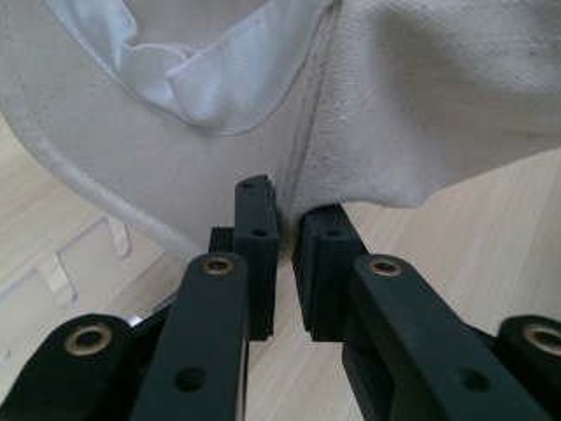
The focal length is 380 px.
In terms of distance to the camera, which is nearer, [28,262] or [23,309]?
[23,309]

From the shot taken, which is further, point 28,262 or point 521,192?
point 521,192

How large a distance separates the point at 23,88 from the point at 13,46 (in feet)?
0.049

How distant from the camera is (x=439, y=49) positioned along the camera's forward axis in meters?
0.075

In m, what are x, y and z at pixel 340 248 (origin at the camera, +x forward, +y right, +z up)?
(0.085, 0.013, -0.008)

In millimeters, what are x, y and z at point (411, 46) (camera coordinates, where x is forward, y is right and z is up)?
(76, 26, 32)

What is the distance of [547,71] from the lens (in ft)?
0.240

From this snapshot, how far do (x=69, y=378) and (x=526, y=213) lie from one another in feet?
1.148

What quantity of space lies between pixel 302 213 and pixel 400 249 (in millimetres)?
199

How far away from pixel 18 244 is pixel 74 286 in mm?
85

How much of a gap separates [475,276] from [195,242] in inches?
8.22

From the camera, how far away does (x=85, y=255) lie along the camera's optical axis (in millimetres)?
197

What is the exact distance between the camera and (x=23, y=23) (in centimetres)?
13.2

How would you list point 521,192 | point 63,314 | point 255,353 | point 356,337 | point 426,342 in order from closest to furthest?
point 426,342
point 356,337
point 63,314
point 255,353
point 521,192

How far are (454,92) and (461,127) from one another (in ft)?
0.033

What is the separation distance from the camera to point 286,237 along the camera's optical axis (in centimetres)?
10.2

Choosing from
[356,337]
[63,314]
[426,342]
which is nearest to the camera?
[426,342]

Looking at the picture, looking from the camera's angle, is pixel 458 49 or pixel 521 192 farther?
pixel 521 192

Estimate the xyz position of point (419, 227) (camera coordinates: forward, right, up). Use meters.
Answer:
(0.294, 0.105, -0.013)

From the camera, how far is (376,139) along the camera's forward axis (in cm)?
8.9

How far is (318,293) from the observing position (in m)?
0.086

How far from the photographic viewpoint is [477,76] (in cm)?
7.6

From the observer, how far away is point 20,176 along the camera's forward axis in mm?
279
